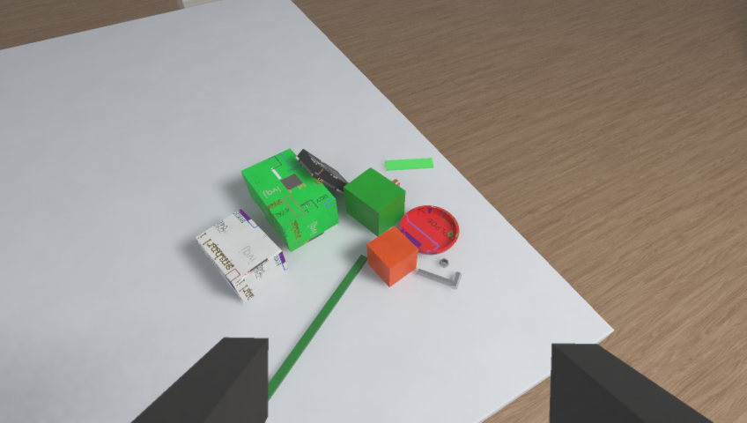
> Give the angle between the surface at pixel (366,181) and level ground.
0°
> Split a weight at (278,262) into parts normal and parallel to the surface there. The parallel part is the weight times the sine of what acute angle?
90°
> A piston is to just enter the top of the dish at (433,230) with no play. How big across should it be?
7 centimeters
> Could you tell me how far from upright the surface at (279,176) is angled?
90°
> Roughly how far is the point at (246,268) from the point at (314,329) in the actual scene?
10 centimeters
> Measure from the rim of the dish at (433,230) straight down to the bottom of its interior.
1 centimeter
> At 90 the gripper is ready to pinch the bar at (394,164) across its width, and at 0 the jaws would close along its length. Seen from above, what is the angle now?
5°
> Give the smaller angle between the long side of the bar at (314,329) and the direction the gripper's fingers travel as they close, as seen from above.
60°
